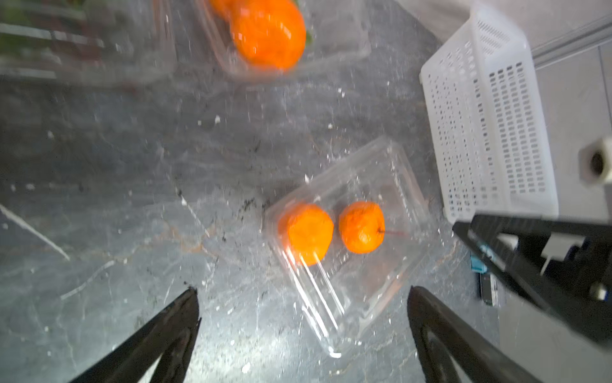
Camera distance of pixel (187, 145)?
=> about 7.5 inches
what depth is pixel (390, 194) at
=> about 12.8 inches
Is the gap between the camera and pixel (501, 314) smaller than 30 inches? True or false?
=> true
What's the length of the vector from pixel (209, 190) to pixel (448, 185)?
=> about 15.0 inches
